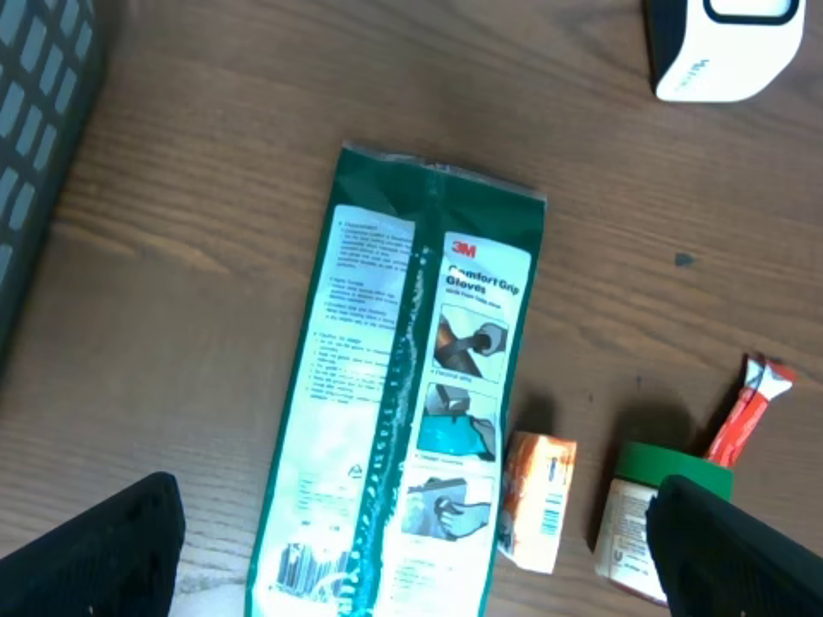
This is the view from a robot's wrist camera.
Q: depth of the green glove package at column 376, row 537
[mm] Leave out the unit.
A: 311
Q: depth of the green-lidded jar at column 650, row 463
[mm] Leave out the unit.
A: 347
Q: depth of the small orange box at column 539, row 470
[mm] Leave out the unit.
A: 321
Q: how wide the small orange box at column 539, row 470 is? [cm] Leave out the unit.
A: 3.6
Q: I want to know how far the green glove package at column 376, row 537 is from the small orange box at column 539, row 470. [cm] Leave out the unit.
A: 10.0
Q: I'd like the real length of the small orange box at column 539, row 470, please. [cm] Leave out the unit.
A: 7.5
